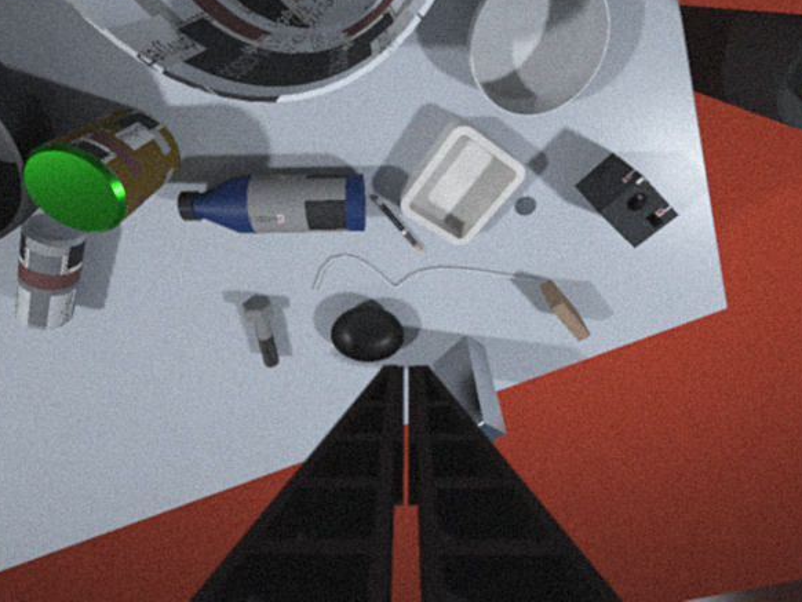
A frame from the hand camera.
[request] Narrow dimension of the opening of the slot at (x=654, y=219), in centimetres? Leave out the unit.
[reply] 0.9
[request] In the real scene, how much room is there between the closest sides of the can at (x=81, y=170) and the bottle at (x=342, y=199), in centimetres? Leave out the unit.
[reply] 1.5
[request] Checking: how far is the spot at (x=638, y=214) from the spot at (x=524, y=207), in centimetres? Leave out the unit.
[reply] 11.0
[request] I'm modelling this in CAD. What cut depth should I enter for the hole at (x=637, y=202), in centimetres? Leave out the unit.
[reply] 2.0
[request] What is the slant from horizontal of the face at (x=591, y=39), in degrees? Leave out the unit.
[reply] 84
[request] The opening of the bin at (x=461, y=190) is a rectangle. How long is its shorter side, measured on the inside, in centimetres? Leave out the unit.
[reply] 7.0
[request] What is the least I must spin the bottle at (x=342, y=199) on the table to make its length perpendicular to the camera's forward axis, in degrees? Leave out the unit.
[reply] 1
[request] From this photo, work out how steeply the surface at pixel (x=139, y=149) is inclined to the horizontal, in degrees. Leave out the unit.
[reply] 90
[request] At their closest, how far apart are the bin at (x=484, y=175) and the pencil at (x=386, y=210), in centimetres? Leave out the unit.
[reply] 1.7
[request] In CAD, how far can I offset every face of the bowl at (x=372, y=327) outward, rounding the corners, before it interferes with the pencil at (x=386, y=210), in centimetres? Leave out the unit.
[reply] 8.4
